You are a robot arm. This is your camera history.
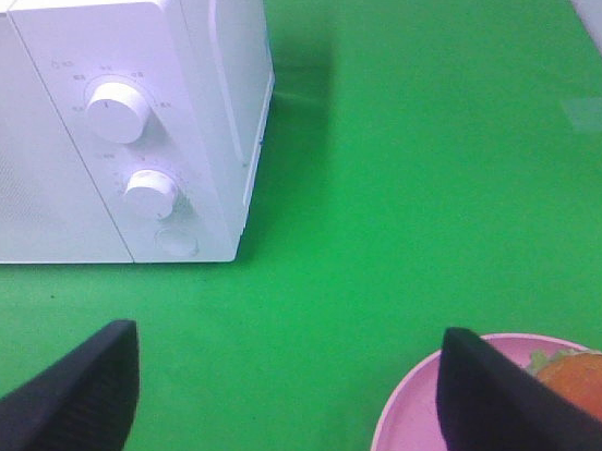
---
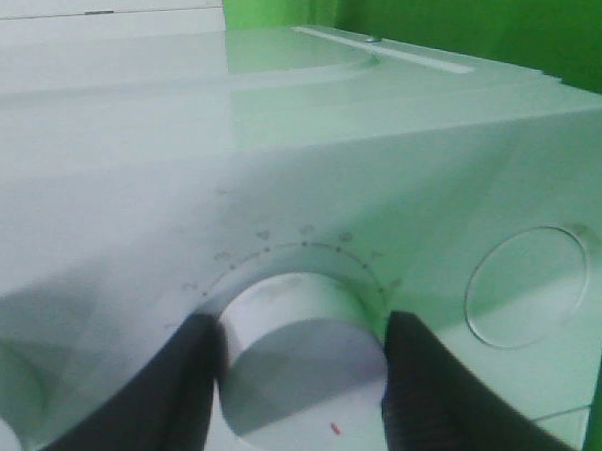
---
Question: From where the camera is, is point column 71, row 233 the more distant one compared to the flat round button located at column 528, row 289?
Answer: no

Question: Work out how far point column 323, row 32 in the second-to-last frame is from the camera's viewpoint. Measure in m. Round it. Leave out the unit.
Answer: 0.72

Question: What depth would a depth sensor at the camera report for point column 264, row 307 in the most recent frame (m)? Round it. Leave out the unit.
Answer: 0.11

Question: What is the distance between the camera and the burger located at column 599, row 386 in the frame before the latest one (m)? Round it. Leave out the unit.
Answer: 0.28

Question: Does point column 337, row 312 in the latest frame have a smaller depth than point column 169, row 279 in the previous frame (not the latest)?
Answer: yes

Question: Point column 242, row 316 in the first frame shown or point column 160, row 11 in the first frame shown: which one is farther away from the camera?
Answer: point column 242, row 316 in the first frame shown

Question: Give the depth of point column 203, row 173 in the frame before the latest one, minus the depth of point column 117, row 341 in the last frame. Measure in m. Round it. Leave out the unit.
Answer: 0.28

